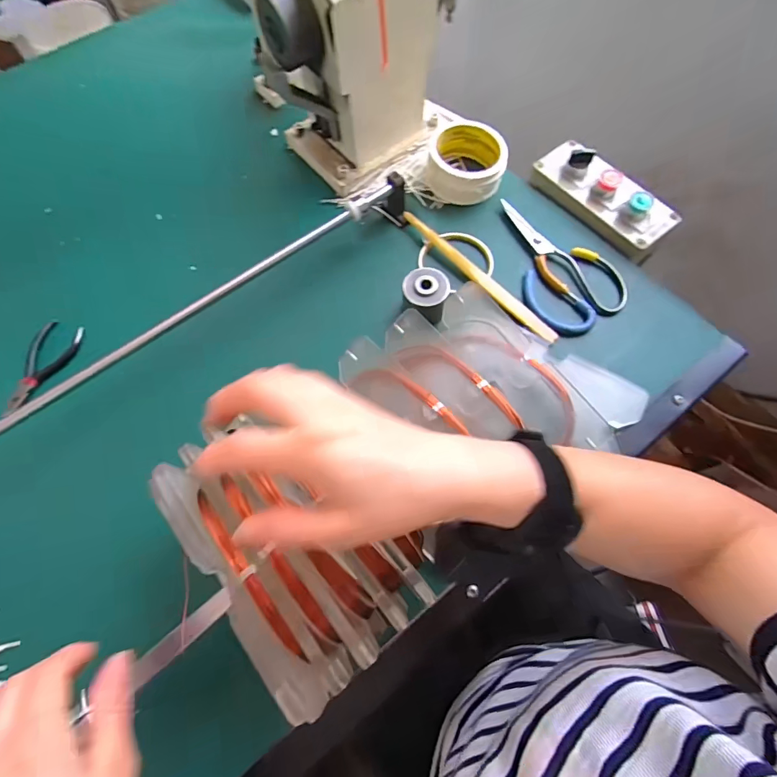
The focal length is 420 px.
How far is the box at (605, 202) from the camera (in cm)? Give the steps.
Edge pixels: (545, 155), (659, 241)
Actual span ≈ 17.3 cm
Span in pixels = √((659 − 545)² + (241 − 155)²) = 143 px
Depth = focal length × actual span ÷ span in pixels = 420 × 17.3 ÷ 143 = 50.8 cm
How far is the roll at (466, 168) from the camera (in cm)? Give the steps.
Edge pixels: (466, 120), (466, 206)
Actual span ≈ 10.6 cm
Span in pixels = 206 − 120 = 86 px
Depth = focal length × actual span ÷ span in pixels = 420 × 10.6 ÷ 86 = 51.8 cm
